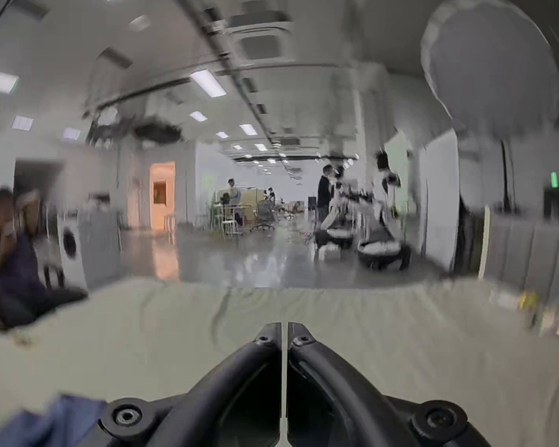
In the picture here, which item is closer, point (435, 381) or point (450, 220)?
point (435, 381)

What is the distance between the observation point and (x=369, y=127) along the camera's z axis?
5.431 meters

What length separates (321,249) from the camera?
132.97 inches

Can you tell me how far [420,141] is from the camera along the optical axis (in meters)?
5.513

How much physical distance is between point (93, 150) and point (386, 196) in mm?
7764

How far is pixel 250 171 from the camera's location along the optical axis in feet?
22.479

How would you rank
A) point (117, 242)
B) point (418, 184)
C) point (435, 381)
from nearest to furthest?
point (435, 381) → point (117, 242) → point (418, 184)

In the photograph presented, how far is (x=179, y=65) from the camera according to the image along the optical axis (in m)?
3.779

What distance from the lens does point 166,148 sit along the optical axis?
630.5 cm

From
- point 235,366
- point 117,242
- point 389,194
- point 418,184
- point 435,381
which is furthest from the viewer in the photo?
point 418,184

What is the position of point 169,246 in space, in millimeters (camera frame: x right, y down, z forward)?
(-2344, 490, 4430)

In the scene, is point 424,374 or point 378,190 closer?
point 424,374

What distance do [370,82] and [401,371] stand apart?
5.132 meters

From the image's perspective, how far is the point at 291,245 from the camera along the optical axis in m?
4.655

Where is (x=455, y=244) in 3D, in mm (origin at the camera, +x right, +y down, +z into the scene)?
(2142, 252, 2185)

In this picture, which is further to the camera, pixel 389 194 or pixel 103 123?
pixel 103 123

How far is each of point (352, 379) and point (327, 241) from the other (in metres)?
3.898

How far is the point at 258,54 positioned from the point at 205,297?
3.610m

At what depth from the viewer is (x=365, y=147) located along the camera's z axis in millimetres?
5485

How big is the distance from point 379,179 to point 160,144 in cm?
650.1

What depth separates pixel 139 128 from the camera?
18.277 feet

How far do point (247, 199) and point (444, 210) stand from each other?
16.620 feet

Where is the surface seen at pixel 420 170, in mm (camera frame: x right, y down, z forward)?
(2361, -901, 3237)
